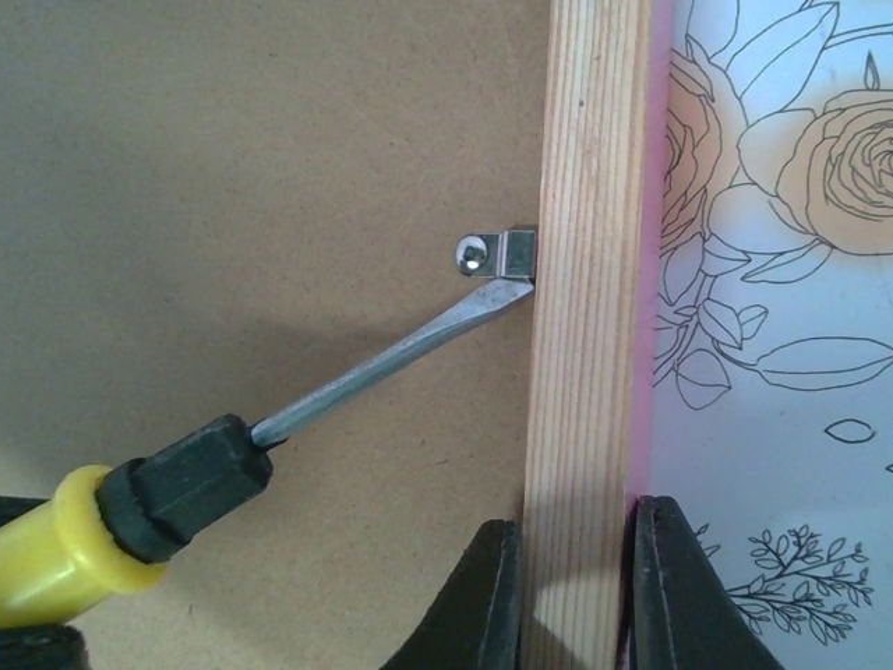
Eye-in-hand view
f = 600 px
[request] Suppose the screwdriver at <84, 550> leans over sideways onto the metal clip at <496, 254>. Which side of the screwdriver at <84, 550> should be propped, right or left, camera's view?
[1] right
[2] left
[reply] 1
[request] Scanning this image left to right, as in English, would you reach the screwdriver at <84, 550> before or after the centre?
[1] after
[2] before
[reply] 2
